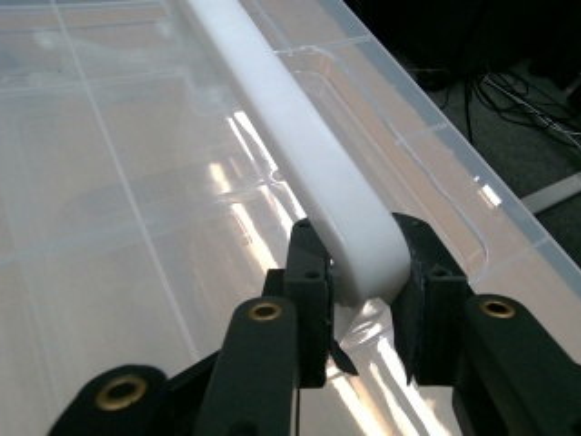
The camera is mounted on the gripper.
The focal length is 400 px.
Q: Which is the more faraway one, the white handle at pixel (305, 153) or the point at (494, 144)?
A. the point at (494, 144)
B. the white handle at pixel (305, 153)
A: A
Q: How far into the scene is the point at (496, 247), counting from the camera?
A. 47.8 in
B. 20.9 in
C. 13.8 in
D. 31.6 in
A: C
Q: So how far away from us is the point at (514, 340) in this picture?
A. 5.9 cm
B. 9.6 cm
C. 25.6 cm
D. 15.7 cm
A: A
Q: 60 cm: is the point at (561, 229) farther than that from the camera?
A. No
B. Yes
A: B
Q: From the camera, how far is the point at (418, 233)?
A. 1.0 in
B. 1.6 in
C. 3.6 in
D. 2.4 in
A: C
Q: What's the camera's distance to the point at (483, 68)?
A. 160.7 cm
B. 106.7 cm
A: A
